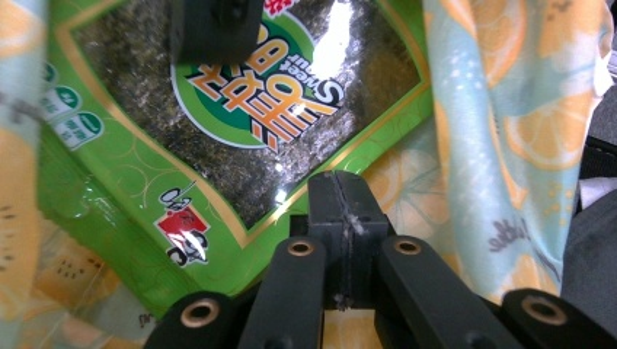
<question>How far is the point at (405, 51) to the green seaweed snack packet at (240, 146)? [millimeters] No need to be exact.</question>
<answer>85 millimetres</answer>
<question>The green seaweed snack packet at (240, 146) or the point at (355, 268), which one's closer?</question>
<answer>The point at (355, 268)</answer>
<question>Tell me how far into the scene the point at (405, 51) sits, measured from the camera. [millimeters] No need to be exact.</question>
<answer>143 millimetres</answer>
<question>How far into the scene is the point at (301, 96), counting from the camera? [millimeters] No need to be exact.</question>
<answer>135 millimetres</answer>
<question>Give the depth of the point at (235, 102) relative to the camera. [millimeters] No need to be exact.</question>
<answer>131 millimetres</answer>
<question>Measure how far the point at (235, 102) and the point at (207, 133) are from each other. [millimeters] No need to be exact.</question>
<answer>17 millimetres</answer>
